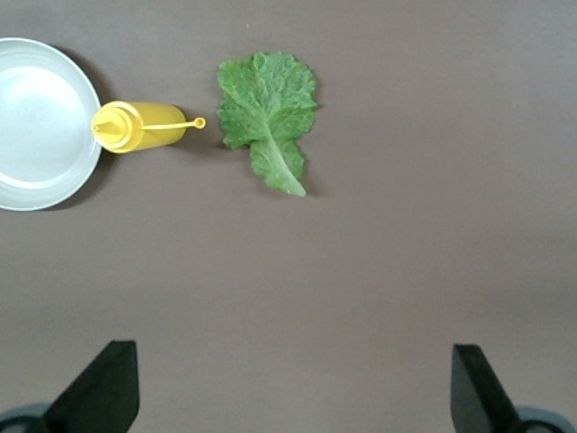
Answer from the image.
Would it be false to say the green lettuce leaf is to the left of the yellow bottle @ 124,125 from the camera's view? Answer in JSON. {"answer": "yes"}
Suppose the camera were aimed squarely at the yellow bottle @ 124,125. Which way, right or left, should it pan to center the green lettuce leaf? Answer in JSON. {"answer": "right"}
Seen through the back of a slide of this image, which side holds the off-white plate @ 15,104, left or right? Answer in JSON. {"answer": "right"}
